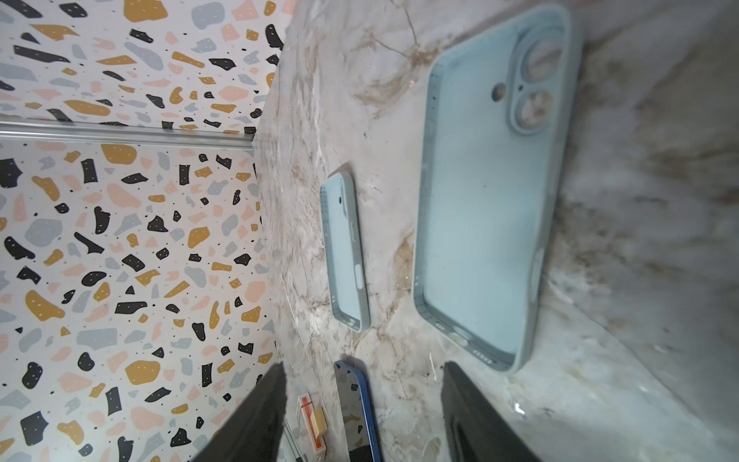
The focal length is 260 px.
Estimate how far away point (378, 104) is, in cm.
20.7
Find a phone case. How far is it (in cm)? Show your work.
Position in the image: (488, 207)
Edges: (420, 169), (557, 193)
Span in pixels = sqrt((557 - 420)^2 + (193 - 169)^2) = 139 px
True span: about 7.7 cm
Depth = focal length * true span / span in pixels = 260 * 7.7 / 139 = 14.4 cm
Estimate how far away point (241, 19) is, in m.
0.403
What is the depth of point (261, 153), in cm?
63.6
